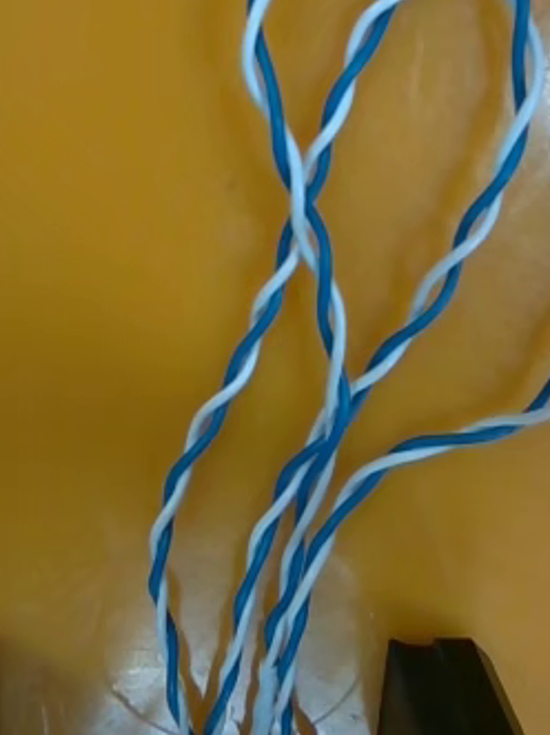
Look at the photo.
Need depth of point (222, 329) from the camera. Somewhere near 8.9 centimeters.
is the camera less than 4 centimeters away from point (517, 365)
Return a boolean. False
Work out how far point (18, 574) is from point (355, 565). Roughly 3.8 centimeters in a straight line.
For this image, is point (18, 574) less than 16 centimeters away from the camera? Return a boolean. True
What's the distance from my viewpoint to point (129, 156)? 8.1 centimeters.
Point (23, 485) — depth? Close to 9.6 centimeters.
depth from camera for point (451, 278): 8.6 centimeters.
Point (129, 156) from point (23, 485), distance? That's roughly 3.8 centimeters.
